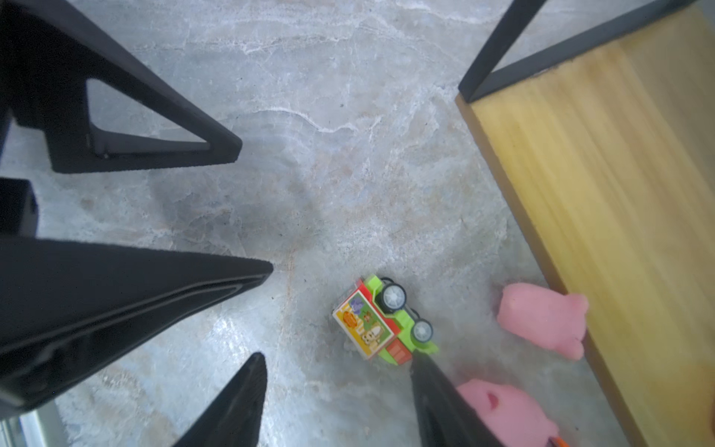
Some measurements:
**Question:** Depth to the surface at <492, 256>, please. (in inches) No need to be exact.
**Answer:** Around 6 in.

**Question:** Looking at this photo, would you say the surface at <251, 117> is nearer to the camera than the pig @ <507, 414>?
**Answer:** No.

**Question:** Tell me the distance between the surface at <623, 114> and the pig @ <507, 414>. (in inches) No need to be exact.
**Answer:** Around 8 in.

